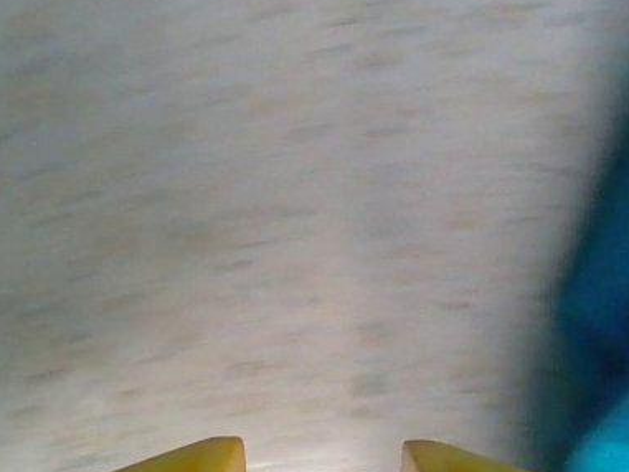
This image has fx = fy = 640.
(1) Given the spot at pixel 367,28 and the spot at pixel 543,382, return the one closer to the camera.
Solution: the spot at pixel 367,28
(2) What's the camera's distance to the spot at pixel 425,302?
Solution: 5 inches
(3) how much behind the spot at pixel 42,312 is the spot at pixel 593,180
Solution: 2 inches
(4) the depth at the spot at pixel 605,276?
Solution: 6 inches
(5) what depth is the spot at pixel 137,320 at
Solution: 4 inches
